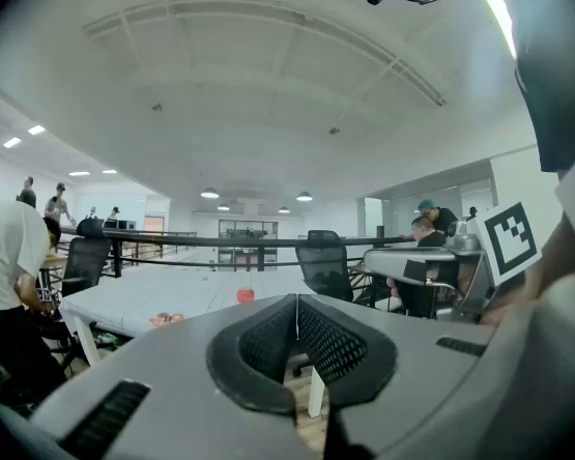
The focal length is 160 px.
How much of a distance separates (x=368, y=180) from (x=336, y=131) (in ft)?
6.589

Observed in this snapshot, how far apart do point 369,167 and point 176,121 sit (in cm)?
493.1

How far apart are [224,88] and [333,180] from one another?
4203 mm

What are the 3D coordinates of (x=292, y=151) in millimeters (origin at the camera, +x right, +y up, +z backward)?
(132, 2246, -4158)

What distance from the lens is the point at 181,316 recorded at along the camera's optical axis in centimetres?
49.8

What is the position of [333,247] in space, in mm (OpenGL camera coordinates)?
(437, -168, -1464)

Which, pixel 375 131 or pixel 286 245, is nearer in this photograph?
pixel 286 245

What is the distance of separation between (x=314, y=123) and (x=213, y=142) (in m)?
2.642

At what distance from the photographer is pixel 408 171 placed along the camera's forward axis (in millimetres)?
2739

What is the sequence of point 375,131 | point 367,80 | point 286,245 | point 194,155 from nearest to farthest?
point 286,245 → point 367,80 → point 375,131 → point 194,155

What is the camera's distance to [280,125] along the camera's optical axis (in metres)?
3.179

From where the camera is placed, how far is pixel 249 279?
1.068m

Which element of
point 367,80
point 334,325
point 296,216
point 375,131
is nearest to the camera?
point 334,325

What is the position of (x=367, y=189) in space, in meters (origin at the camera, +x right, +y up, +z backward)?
(2.173, 1.103, -3.856)

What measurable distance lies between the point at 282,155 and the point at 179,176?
10.942 ft

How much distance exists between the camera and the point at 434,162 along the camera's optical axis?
2.179 meters

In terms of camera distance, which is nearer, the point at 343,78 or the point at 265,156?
the point at 343,78

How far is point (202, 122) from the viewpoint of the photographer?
2892 millimetres

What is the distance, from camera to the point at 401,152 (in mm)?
2785

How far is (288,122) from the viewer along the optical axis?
121.45 inches

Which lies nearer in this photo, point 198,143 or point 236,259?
point 198,143

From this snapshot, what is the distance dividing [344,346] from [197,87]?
3.631m

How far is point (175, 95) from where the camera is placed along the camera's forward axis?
79.63 inches
